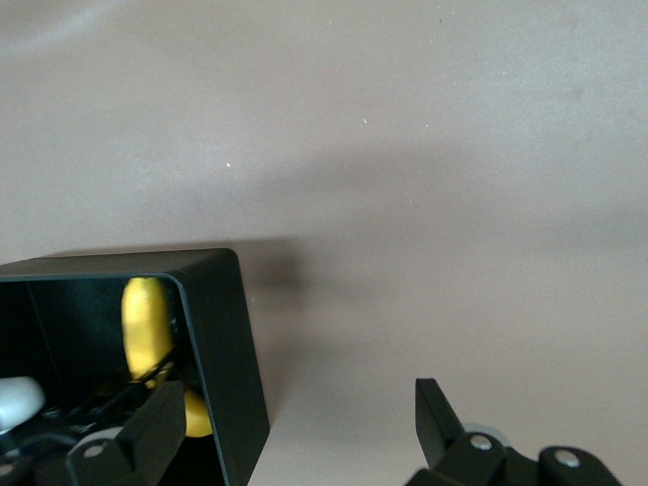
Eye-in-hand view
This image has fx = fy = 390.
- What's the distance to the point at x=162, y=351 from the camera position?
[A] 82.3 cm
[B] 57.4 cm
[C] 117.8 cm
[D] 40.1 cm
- D
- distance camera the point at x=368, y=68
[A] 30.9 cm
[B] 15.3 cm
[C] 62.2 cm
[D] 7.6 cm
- A
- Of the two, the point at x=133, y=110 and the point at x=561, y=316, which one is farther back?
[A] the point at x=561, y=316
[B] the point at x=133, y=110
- B
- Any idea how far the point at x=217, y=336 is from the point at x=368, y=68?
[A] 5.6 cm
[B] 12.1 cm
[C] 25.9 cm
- C
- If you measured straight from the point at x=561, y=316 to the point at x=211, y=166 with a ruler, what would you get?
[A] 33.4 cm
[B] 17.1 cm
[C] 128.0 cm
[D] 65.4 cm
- A
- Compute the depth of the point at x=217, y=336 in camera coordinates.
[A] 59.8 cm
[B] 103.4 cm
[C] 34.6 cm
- C
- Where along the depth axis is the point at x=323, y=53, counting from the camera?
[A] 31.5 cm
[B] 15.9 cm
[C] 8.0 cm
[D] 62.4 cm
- A
